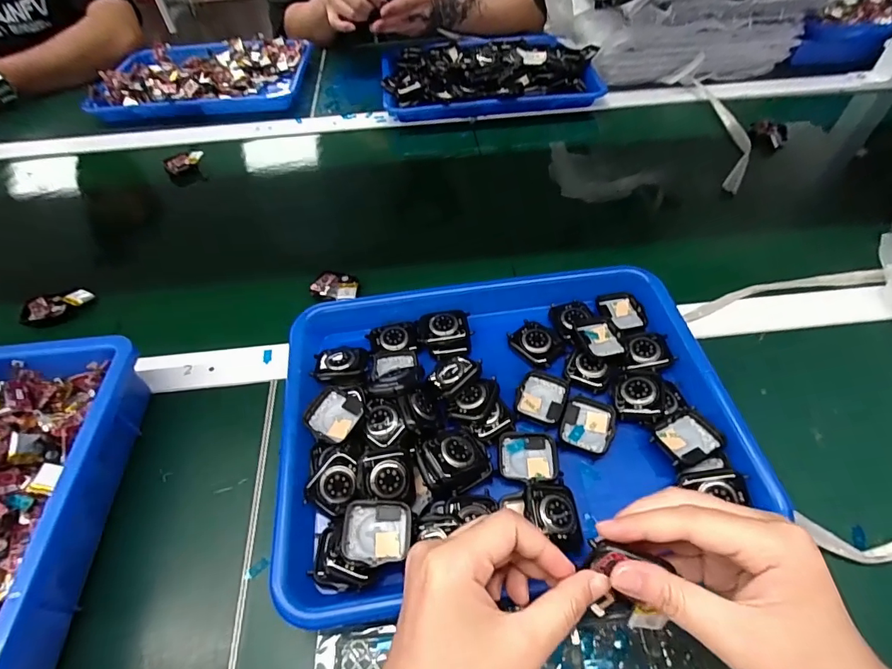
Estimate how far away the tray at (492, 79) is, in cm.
71.2
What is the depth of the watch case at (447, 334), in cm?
39.3
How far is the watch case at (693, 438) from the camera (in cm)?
32.9
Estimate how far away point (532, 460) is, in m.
0.33
